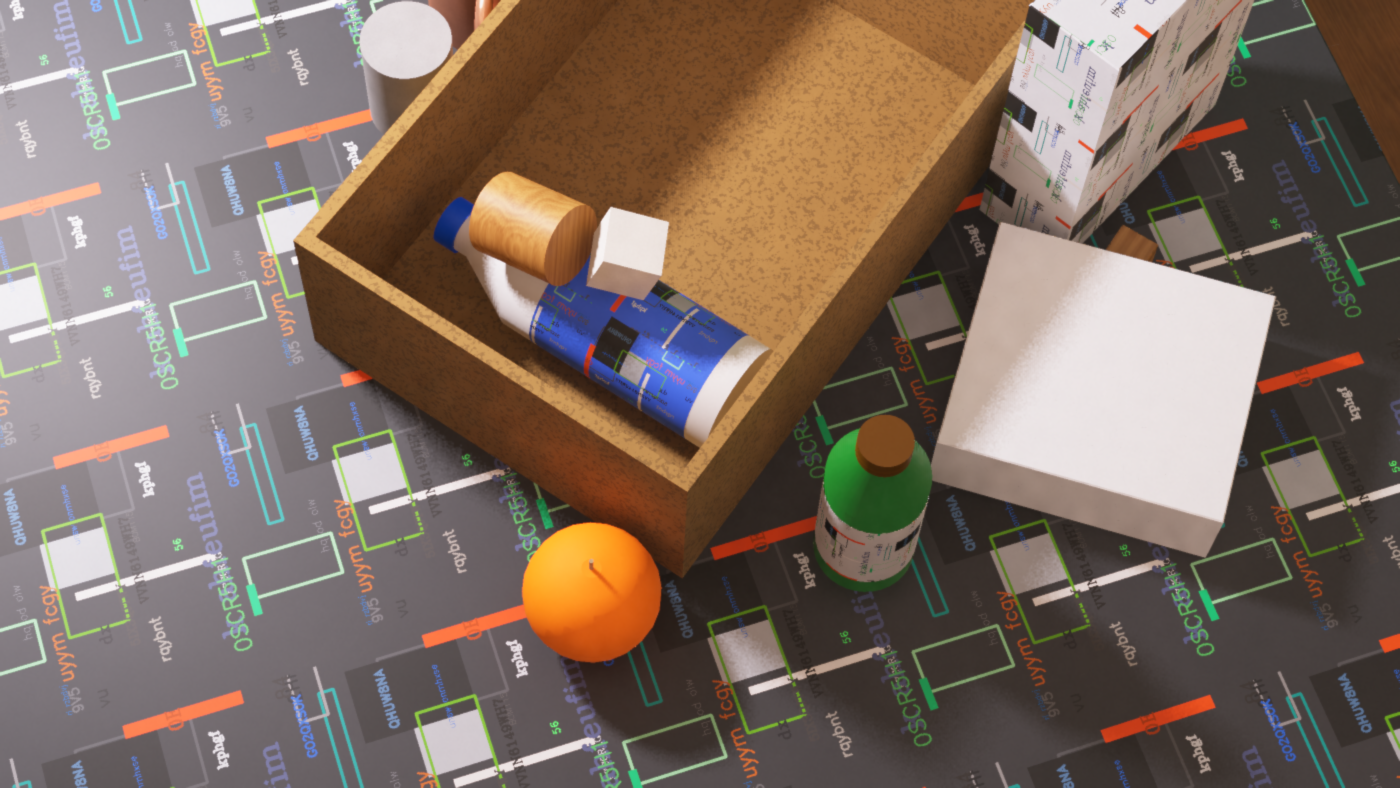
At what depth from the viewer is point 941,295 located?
1.600 meters

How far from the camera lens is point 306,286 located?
151.2 centimetres

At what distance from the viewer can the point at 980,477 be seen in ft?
5.002

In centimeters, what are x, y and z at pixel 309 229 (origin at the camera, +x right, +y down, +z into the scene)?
(-21.3, -9.0, 147.1)

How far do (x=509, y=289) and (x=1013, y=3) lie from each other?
33.8 cm

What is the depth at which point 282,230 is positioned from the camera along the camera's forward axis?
5.272ft

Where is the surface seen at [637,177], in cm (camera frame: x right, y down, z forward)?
(-3.8, -13.0, 162.6)

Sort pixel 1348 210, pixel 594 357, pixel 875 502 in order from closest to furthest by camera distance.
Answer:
pixel 875 502 → pixel 594 357 → pixel 1348 210

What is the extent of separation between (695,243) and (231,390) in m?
0.286

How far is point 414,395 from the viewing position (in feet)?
5.072

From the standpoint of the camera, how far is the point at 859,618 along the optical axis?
1509mm

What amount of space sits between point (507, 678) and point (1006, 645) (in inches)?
10.93

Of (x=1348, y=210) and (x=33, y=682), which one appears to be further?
(x=1348, y=210)

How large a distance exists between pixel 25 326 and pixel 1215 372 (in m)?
0.686

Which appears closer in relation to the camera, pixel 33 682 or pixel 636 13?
pixel 33 682

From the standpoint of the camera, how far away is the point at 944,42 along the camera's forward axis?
1.645 meters

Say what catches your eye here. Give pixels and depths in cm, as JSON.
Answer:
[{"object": "cylinder", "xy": [401, 57], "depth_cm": 157.6}, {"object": "box", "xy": [1103, 104], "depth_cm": 144.8}]

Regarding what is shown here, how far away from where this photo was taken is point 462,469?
5.059 ft
